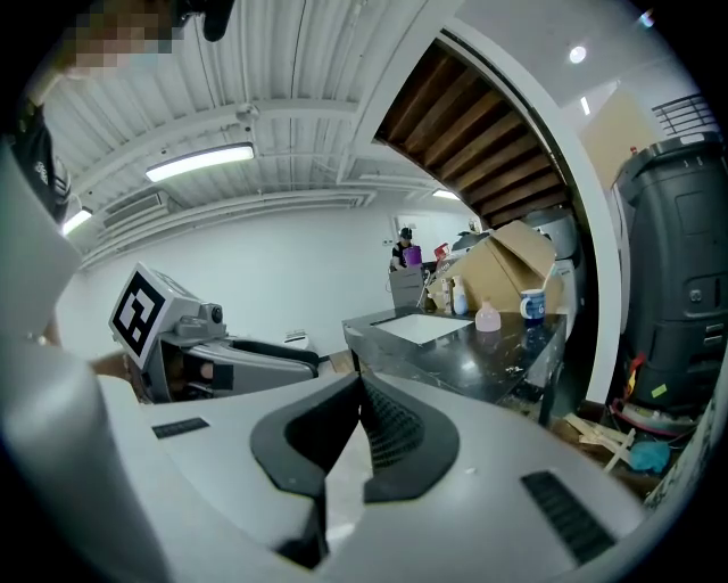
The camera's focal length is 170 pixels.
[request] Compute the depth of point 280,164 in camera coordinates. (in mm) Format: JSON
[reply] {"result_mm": 1952}
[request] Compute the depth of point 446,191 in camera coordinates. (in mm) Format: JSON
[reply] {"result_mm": 3089}
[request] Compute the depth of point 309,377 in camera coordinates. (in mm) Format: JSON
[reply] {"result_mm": 113}
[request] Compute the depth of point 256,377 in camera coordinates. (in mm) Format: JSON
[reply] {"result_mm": 100}
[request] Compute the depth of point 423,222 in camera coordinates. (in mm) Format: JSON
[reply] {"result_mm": 3516}
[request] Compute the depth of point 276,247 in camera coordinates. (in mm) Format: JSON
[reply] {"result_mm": 2521}
